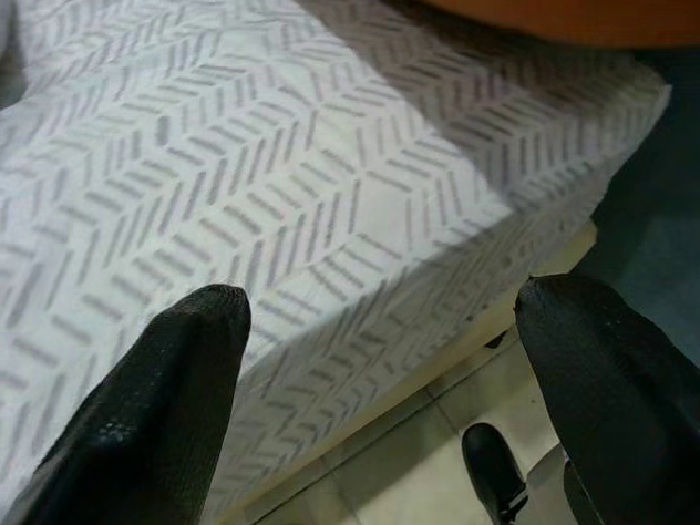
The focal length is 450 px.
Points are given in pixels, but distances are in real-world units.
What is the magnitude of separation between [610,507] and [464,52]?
0.386 metres

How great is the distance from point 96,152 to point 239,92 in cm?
11.9

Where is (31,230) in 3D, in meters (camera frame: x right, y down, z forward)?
(-0.213, -0.021, 0.297)

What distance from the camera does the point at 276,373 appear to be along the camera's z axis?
0.287 metres

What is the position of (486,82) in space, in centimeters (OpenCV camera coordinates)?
(11.3, -14.8, 36.3)

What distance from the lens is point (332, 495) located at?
2.088ft

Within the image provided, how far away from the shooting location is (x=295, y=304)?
285 mm

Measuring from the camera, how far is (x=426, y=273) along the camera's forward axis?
31.5 cm

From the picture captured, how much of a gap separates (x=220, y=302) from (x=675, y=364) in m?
0.078

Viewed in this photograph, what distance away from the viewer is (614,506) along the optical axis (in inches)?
2.70

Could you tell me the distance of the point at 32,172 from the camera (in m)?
0.325

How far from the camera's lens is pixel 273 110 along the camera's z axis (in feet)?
1.158

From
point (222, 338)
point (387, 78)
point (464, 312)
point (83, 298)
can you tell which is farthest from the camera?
point (464, 312)

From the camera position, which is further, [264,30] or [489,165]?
[264,30]

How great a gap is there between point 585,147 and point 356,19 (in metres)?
0.234

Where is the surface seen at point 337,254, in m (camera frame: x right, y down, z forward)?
(-0.008, -0.005, 0.300)

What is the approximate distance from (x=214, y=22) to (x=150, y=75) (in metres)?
0.089

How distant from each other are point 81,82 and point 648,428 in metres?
0.452

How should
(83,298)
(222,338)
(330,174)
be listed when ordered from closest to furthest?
(222,338) → (83,298) → (330,174)

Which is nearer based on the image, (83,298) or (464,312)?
(83,298)

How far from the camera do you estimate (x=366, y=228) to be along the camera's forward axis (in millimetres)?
308

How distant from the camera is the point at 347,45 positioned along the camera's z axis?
39.1 cm

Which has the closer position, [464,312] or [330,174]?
[330,174]
